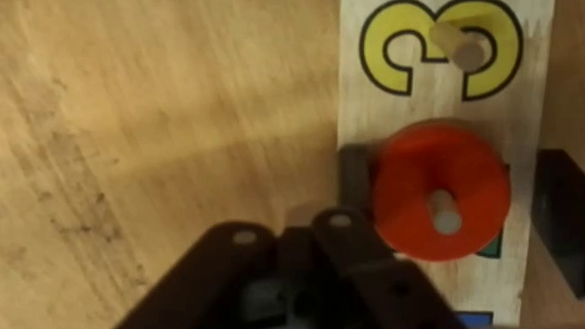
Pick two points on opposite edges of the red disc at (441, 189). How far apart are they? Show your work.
True size ~ 3.6 cm
Endpoints: (441, 123), (441, 260)
Size in the image = 260 - 123 = 137 px
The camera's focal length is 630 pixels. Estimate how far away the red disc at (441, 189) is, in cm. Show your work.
Distance from the camera = focal length * true size / size in the image = 630 * 3.6 / 137 = 16.6 cm
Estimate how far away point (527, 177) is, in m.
0.18
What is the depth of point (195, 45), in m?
0.17
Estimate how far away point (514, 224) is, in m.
0.18
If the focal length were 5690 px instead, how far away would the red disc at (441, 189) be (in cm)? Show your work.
Distance from the camera = focal length * true size / size in the image = 5690 * 3.6 / 137 = 149.5 cm
